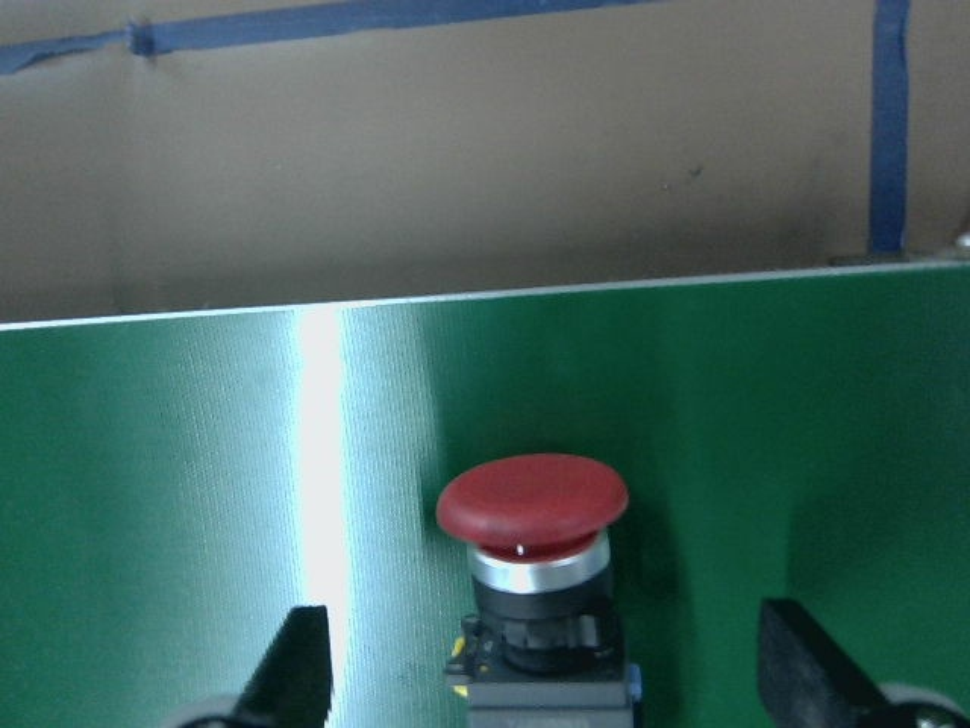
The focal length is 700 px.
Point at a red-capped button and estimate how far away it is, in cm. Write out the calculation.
Location: (543, 504)
Endpoints: (438, 505), (626, 505)
Size in pixels = 626 - 438 = 188 px
Physical size ≈ 4.0 cm
Depth = focal length × physical size / size in pixels = 700 × 4.0 / 188 = 14.9 cm
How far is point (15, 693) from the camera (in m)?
0.198
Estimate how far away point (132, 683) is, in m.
0.191
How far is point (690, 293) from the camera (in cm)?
15.3
